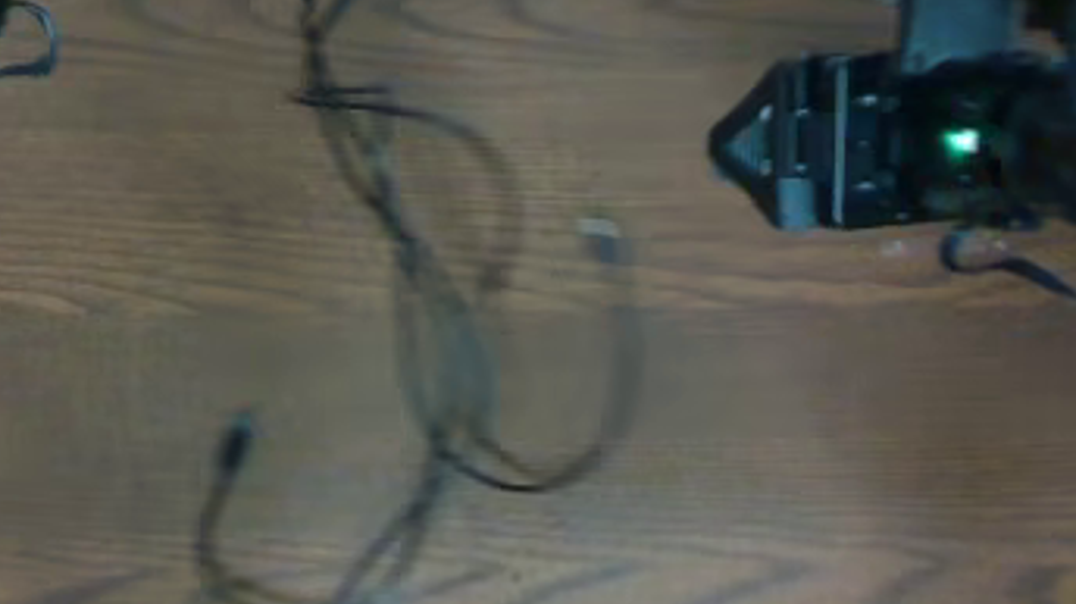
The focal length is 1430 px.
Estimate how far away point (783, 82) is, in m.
0.560
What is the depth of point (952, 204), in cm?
53.9
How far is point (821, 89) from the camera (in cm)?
54.8
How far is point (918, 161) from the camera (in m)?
0.537
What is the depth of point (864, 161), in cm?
54.8
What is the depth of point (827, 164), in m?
0.566
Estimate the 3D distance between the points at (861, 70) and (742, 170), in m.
0.081
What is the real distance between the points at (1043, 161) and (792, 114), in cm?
10.1
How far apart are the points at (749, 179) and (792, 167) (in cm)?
4.7
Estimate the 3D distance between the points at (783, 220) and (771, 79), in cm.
5.7
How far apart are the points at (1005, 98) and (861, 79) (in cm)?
5.5
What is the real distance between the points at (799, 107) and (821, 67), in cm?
1.7
